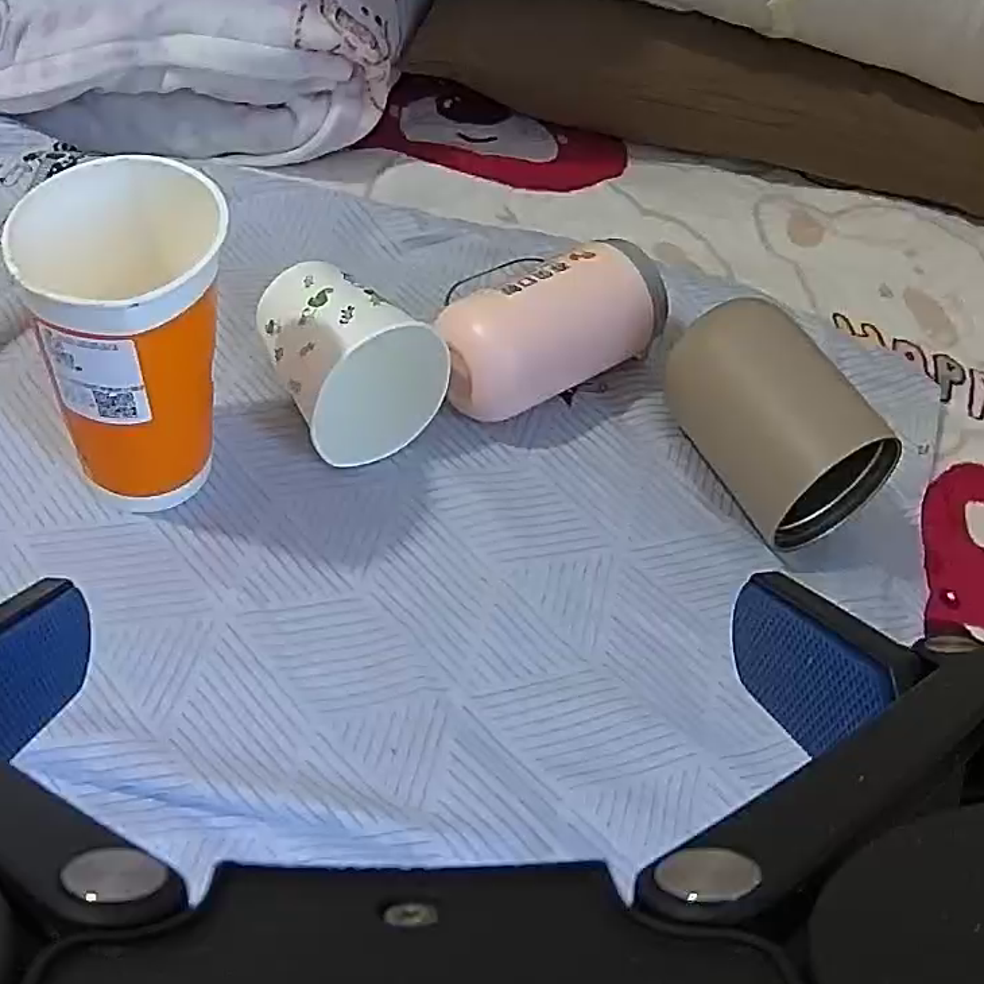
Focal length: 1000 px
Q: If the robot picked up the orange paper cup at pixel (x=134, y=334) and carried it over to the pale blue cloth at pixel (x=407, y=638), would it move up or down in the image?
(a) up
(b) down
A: (b) down
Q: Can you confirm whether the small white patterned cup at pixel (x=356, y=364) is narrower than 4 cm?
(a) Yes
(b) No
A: (b) No
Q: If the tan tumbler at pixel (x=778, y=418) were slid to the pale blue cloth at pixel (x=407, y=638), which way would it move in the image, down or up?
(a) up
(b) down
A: (b) down
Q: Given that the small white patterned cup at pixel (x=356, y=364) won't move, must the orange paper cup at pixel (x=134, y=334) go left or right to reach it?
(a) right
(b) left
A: (a) right
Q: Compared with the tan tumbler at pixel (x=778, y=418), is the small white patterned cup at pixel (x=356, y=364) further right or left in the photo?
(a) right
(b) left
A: (b) left
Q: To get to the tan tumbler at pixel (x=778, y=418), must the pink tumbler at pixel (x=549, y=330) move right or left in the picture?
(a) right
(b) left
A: (a) right
